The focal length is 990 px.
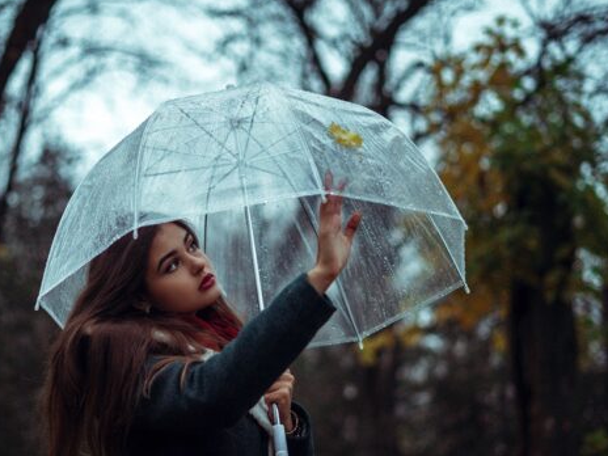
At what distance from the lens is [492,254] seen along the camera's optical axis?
7.20 meters

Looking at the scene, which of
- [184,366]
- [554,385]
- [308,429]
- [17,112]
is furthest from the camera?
[17,112]

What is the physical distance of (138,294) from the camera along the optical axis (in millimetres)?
2411

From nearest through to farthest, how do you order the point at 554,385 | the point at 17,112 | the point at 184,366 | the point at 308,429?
the point at 184,366 → the point at 308,429 → the point at 554,385 → the point at 17,112

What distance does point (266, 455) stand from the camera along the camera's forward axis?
232cm

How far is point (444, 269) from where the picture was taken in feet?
9.89

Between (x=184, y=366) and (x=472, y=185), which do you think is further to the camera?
(x=472, y=185)

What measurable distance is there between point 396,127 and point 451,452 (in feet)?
41.3

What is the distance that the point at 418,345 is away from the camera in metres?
17.0

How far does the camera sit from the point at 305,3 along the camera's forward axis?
1073 cm

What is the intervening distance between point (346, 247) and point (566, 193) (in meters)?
5.11

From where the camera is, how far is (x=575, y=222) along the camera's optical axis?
7.27m

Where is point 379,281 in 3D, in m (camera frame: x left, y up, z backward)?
(-0.22, -0.16, -2.97)

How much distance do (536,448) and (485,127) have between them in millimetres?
2375

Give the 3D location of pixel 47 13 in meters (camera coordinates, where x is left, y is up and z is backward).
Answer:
(2.22, 1.86, -8.49)

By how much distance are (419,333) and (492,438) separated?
14.6 ft

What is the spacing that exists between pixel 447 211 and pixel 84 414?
3.62 ft

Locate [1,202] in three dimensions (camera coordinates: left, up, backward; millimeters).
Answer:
(4093, 347, -13257)

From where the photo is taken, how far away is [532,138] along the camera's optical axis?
7067 millimetres

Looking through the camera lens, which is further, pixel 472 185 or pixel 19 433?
pixel 19 433

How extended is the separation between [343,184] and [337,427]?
14873 mm

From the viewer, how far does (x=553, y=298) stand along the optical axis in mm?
7102
